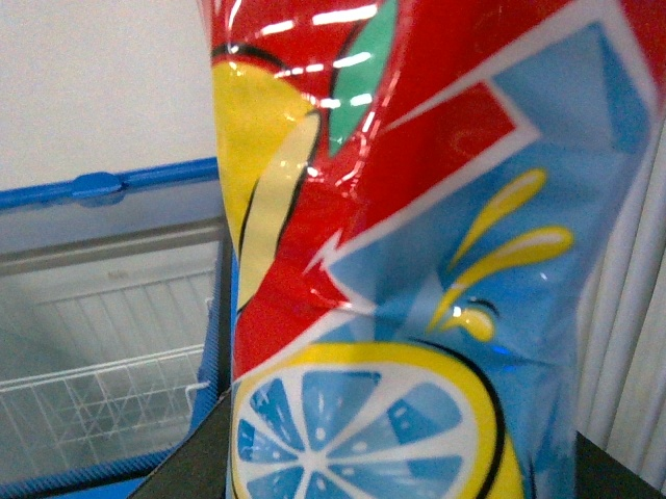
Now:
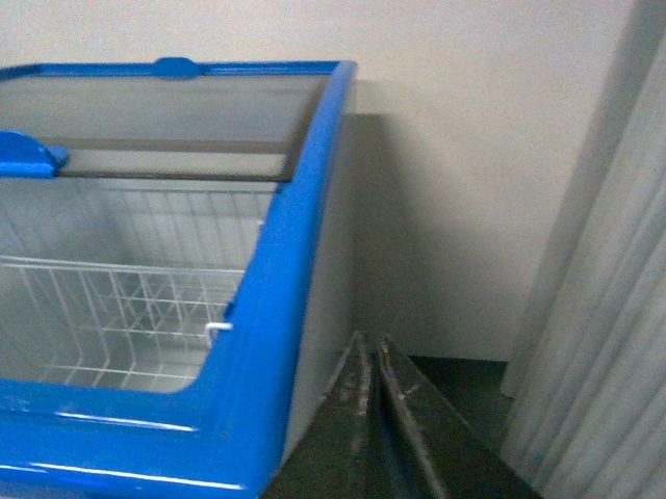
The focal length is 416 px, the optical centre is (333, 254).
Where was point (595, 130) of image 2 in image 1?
hidden
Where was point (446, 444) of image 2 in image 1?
on the gripper
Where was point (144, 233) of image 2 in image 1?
[82, 338]
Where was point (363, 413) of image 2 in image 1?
on the gripper
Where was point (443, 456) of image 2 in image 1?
on the gripper
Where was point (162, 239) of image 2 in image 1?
[103, 340]
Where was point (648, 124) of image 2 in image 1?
hidden
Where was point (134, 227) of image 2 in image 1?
[72, 334]
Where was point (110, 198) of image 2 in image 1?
[44, 312]
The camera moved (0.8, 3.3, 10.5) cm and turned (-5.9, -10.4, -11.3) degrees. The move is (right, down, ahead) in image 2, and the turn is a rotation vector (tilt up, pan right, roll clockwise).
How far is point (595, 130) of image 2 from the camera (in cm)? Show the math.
Same point in image 1: hidden, so can't triangulate
Estimated depth ≈ 65.0 cm
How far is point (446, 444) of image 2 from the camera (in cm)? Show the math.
Same point in image 1: it moves with the camera, so can't triangulate
Estimated depth ≈ 6.5 cm
